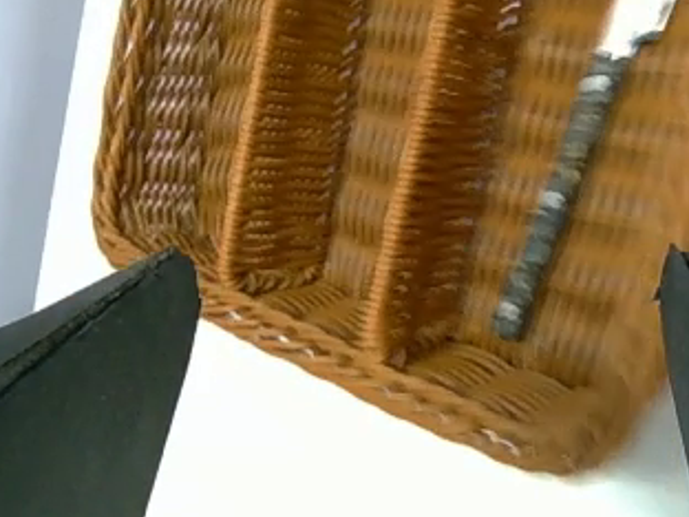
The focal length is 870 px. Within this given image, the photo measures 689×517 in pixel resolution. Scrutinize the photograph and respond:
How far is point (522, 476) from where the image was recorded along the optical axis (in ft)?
1.173

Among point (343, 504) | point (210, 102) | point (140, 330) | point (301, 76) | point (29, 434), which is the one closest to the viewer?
point (29, 434)

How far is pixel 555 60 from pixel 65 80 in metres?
0.358

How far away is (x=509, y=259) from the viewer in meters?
0.346

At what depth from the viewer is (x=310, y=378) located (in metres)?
0.436

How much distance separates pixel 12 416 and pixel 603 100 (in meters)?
0.266

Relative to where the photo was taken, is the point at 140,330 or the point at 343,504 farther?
the point at 343,504

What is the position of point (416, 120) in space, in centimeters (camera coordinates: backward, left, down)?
(-31.6, -2.7, -5.1)

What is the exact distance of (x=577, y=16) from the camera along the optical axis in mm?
324

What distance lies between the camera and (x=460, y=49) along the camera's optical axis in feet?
1.045

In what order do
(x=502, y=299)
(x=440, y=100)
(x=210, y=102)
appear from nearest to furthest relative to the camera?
1. (x=440, y=100)
2. (x=502, y=299)
3. (x=210, y=102)

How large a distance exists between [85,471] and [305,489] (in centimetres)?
33.7

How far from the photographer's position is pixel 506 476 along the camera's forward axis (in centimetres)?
36.3

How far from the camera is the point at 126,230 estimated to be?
17.54 inches

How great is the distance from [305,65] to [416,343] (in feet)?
0.432

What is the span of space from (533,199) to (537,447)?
0.335 feet

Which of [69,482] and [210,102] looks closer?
[69,482]

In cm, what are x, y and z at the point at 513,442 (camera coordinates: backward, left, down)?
(-28.8, -5.6, 6.1)

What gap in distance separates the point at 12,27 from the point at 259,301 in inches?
11.94

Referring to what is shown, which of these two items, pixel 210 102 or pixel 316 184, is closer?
pixel 316 184

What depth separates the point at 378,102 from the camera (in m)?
0.392

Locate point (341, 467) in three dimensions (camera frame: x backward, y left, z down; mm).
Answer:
(-424, 0, 98)

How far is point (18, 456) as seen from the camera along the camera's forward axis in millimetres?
99
